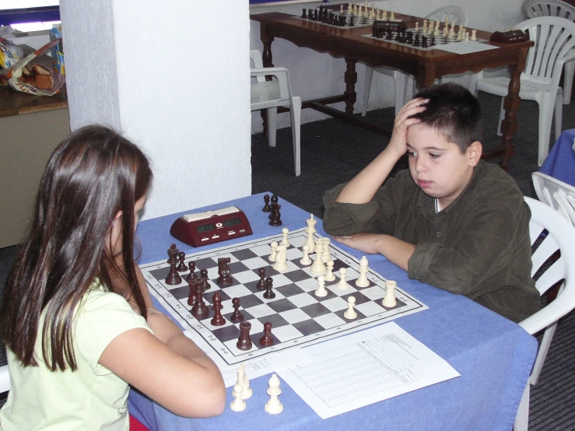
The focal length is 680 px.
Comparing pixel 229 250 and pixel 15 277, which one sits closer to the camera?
pixel 15 277

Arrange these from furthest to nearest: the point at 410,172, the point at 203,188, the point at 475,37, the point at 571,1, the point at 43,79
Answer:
the point at 571,1 > the point at 475,37 > the point at 43,79 > the point at 203,188 > the point at 410,172

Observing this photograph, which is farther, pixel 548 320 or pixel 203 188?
pixel 203 188

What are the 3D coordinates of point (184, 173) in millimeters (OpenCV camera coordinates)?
(-342, -140, 2252)

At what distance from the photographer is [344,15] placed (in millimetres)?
4676

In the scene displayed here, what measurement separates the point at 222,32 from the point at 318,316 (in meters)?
1.10

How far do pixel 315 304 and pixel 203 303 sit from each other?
24 cm

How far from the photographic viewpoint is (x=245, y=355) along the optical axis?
127 centimetres

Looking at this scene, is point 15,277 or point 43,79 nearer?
point 15,277

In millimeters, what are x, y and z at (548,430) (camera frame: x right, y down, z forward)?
(857, 708, 2240)

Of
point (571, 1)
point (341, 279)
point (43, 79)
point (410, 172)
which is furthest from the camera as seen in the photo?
point (571, 1)

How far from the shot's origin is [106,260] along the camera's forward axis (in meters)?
1.23

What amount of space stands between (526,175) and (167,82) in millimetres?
3035

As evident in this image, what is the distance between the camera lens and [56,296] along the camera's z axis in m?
1.14

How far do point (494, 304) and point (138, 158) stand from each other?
0.99m

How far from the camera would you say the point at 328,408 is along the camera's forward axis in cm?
112

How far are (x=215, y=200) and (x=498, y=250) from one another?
1.08m

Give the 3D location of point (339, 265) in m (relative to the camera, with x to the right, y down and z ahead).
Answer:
(0.13, 0.12, 1.67)

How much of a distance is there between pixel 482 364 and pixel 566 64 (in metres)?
4.77

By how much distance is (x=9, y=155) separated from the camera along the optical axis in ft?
10.1

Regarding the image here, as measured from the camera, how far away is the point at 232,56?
7.18 feet

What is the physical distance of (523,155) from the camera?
4.82 metres

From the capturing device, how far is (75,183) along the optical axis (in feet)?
3.73
